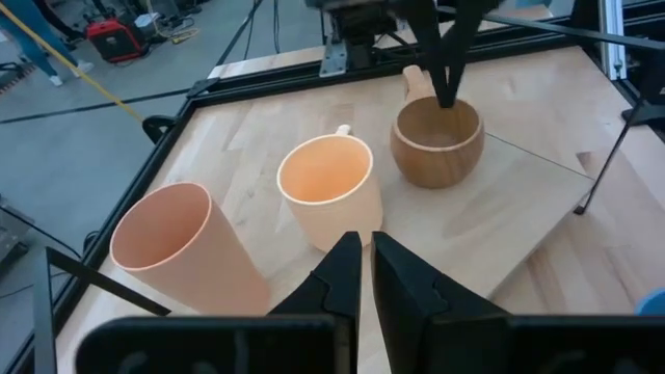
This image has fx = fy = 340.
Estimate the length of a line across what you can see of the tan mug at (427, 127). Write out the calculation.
Actual span ≈ 8.8 cm
Endpoints: (396, 121), (483, 140)
Span in pixels = √((483 − 396)² + (140 − 121)²) = 89 px
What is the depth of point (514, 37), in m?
0.591
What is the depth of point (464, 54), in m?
0.220
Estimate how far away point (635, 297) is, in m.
0.288
